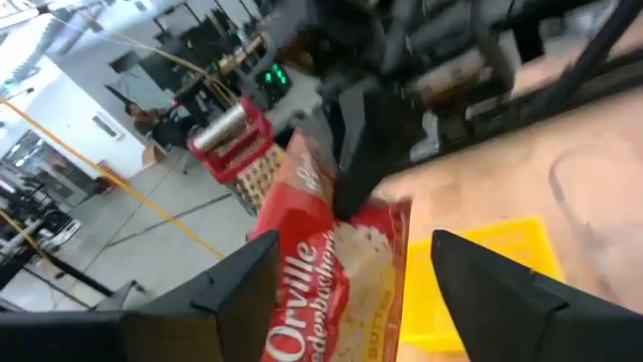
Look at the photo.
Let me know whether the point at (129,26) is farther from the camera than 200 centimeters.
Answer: Yes
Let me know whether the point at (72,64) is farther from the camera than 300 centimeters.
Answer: Yes
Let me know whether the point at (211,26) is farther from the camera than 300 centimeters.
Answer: Yes
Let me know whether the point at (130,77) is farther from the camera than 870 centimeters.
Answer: No
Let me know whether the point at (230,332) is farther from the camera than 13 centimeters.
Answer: No
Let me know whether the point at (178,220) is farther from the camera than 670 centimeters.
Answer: No
